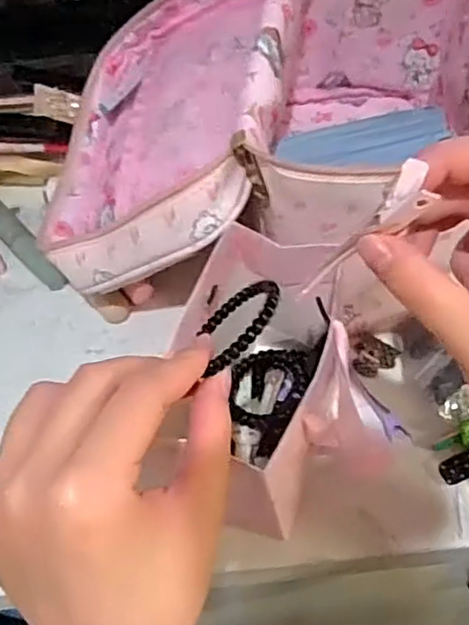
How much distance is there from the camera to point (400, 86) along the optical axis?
19.61 inches

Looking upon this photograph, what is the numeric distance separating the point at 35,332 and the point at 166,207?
0.17 m

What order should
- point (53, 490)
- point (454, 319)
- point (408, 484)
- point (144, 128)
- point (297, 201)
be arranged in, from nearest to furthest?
point (53, 490)
point (454, 319)
point (297, 201)
point (408, 484)
point (144, 128)

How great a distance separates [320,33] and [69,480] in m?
0.42

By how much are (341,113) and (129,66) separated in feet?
0.55

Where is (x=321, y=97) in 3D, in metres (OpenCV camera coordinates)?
(0.075, -0.176, 0.523)

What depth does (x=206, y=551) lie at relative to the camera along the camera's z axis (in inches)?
7.97

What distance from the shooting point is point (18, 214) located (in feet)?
1.64

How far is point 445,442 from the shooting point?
0.34 metres

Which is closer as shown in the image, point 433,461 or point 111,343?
point 433,461

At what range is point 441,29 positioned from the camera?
45.6 centimetres

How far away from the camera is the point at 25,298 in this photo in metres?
0.46

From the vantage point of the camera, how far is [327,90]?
0.52 metres

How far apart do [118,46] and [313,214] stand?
267mm

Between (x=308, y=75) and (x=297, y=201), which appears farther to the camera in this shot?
(x=308, y=75)

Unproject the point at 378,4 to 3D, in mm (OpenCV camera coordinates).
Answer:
(107, -220, 458)

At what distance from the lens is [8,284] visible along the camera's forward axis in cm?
46.5

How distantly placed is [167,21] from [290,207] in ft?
0.80

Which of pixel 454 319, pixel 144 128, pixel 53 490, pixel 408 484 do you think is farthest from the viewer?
pixel 144 128

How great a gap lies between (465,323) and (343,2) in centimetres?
35.1

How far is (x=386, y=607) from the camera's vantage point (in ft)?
4.06

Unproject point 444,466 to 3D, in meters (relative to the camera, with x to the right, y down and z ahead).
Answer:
(0.125, 0.091, 0.338)

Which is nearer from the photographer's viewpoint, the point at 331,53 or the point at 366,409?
the point at 366,409
